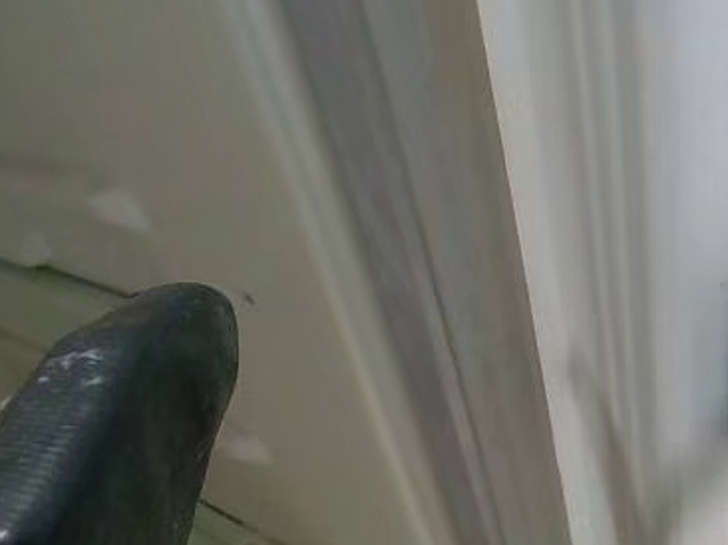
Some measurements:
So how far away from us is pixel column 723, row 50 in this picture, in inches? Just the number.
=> 3.0
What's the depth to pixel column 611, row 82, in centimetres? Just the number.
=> 8.1
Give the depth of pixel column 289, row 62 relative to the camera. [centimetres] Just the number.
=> 20.9
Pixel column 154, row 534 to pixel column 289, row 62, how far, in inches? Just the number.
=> 6.1
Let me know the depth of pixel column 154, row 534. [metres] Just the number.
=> 0.075
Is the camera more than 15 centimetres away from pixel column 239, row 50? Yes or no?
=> yes
